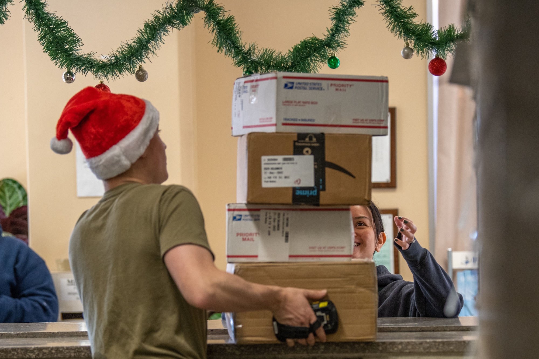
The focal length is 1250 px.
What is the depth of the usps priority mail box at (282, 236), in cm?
328.1
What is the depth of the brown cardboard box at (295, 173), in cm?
321.5
